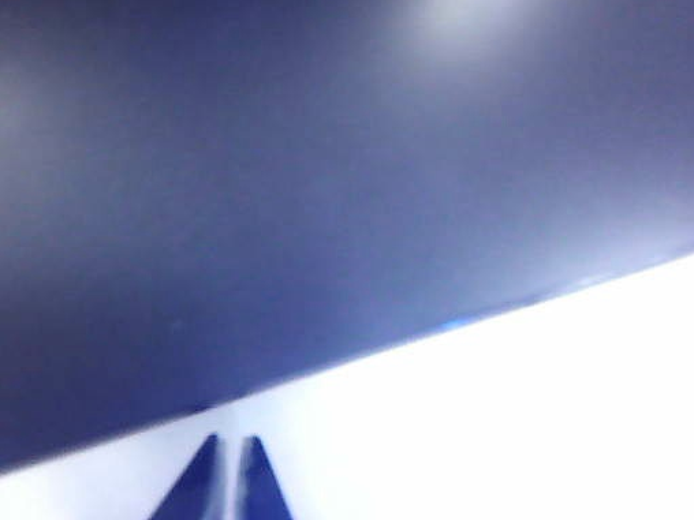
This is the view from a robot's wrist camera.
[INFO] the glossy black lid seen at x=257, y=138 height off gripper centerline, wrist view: Up 37 millimetres.
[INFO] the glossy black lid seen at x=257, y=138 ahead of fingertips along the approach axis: 32 millimetres.
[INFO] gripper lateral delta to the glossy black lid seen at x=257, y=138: Right 3 millimetres.
